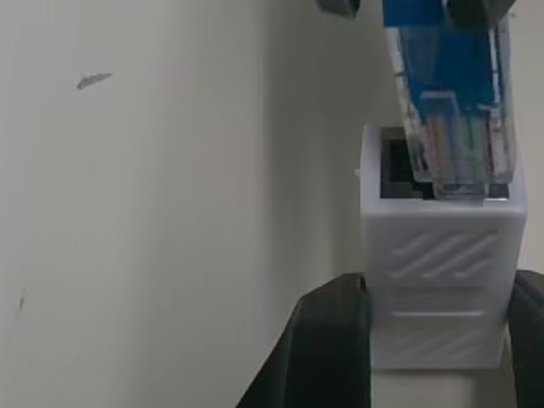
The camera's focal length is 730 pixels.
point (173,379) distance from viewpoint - 112 millimeters
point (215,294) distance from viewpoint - 117 millimeters
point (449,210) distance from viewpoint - 81 millimeters
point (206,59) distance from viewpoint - 142 millimeters
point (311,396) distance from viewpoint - 69 millimeters
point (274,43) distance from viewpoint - 142 millimeters
